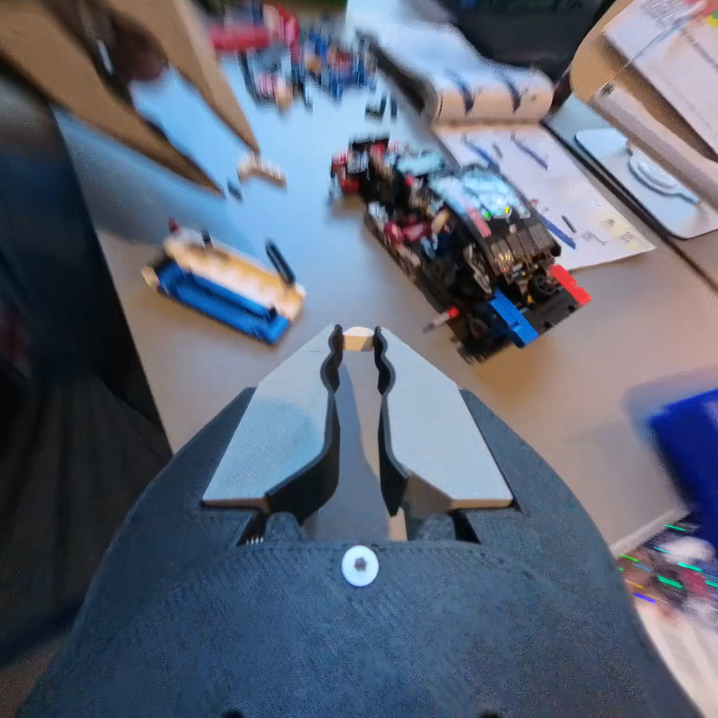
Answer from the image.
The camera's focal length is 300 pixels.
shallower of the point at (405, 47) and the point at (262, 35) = point at (262, 35)
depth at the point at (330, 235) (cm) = 26.6
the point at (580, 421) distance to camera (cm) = 24.2
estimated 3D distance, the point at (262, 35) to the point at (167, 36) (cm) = 35.9
